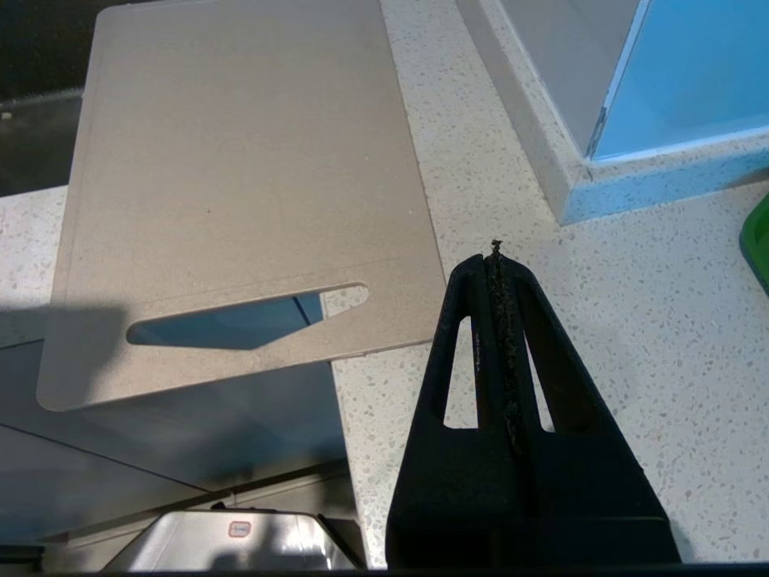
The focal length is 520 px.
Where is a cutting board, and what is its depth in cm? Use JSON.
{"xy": [239, 183], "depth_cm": 37.5}
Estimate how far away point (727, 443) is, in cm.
29.3
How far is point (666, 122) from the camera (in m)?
0.314
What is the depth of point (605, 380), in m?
0.310
